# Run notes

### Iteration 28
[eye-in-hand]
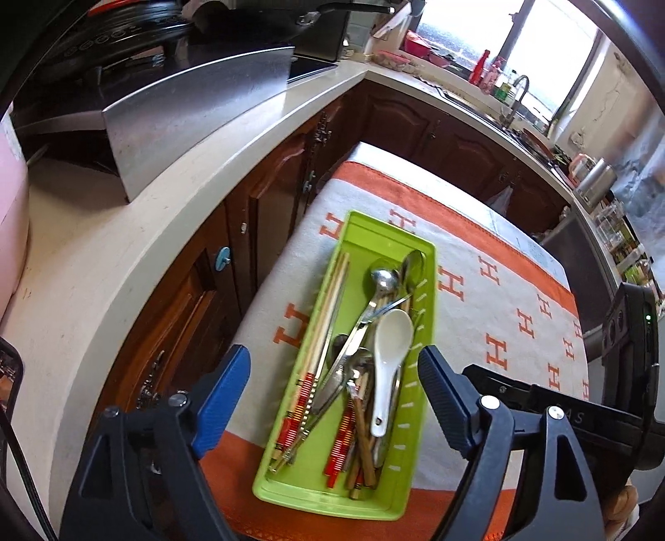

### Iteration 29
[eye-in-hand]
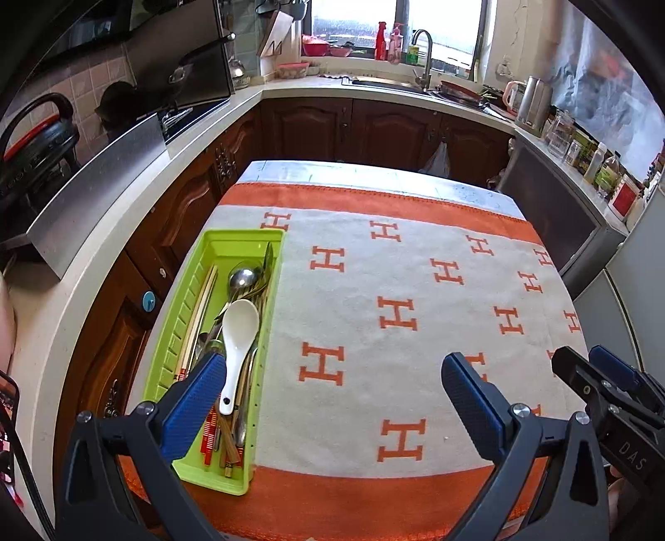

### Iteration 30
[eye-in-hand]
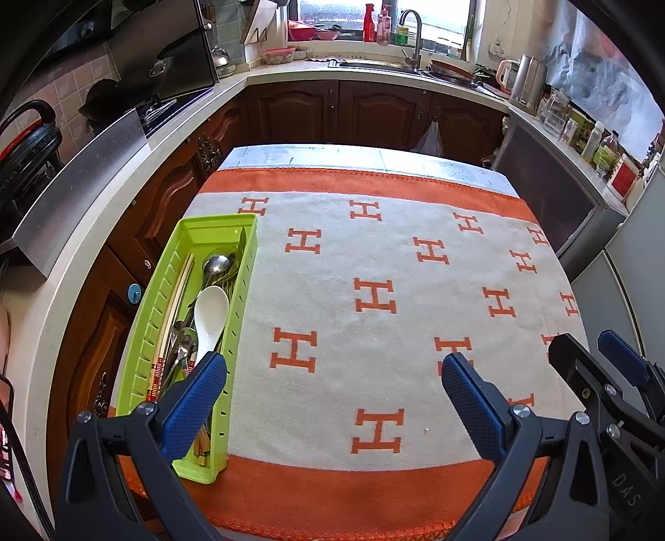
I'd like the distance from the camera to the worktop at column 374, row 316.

28.0 centimeters

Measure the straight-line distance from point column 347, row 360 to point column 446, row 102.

104.1 centimeters

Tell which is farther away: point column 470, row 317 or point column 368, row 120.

Point column 368, row 120

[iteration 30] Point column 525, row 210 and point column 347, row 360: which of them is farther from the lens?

Point column 525, row 210

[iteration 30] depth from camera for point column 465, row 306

28.7 centimeters

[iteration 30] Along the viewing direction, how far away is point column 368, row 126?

88.6 centimeters

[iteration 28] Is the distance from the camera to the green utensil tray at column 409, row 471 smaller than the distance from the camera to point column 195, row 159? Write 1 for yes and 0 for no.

1

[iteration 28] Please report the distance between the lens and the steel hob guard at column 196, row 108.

18.4 centimeters

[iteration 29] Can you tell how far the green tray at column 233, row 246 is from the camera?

33.8 centimeters

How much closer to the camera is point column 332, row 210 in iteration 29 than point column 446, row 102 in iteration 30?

33.3 centimeters

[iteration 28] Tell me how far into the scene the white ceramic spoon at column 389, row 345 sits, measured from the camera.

23.9 centimeters

